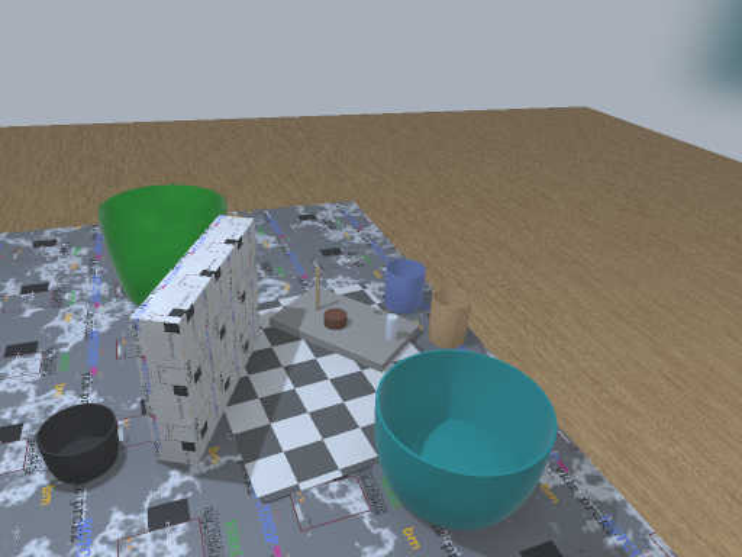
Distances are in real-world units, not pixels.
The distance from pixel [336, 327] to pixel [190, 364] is 11.0 inches.
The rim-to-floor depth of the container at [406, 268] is 2.4 inches.
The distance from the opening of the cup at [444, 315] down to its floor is 2.6 inches.
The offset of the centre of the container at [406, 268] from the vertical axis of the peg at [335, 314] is 5.1 inches.
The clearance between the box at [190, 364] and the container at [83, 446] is 1.4 inches.
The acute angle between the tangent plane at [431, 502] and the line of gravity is 9°.
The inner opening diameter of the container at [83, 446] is 2.7 inches.
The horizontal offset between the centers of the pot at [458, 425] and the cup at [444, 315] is 9.5 inches.
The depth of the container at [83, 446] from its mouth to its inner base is 1.7 inches.
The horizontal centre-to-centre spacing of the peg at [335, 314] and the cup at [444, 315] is 6.3 inches.
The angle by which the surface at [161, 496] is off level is 0°.
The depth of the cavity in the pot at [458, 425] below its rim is 3.5 inches.
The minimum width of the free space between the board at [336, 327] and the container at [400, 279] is 0.9 inches.
